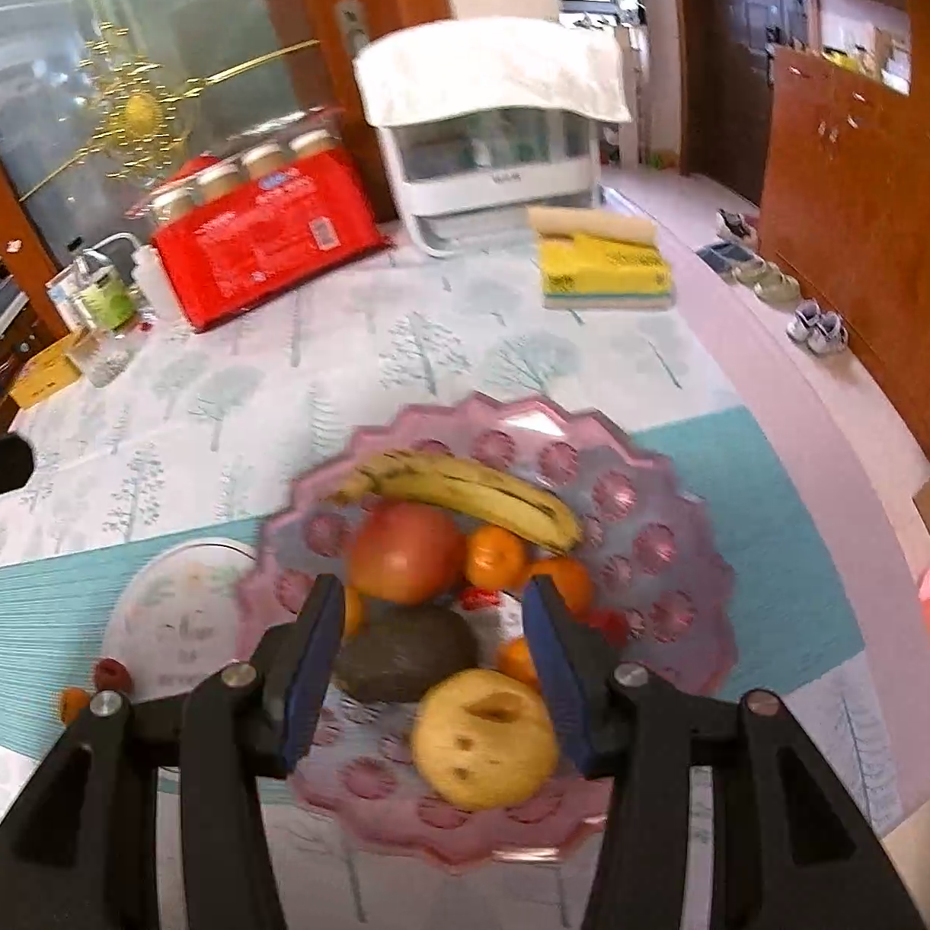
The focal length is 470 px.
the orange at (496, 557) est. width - 3.7 cm
